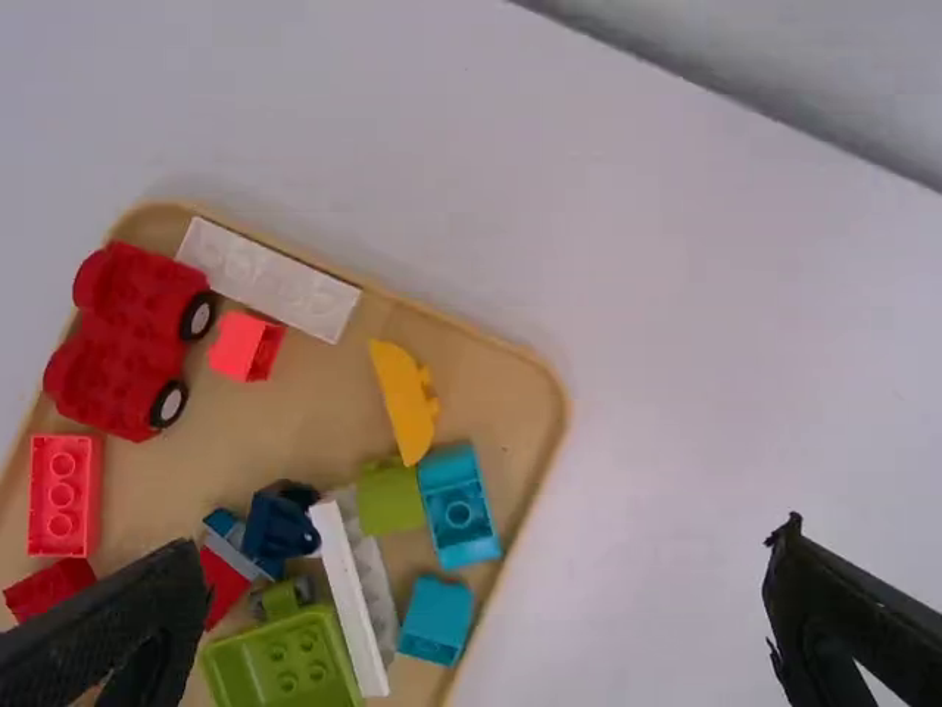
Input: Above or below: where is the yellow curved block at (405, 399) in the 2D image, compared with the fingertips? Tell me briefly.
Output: In the 2D image, the yellow curved block at (405, 399) is above the fingertips.
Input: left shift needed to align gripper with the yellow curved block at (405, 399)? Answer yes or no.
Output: Yes
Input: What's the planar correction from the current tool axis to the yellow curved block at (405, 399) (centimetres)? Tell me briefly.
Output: Shift 3.9cm to the left and 7.1cm down.
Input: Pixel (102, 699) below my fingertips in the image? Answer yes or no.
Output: Yes.
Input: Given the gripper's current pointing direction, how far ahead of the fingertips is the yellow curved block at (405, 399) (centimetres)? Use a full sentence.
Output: The approach-axis offset between the TCP and the yellow curved block at (405, 399) is 17.7cm.
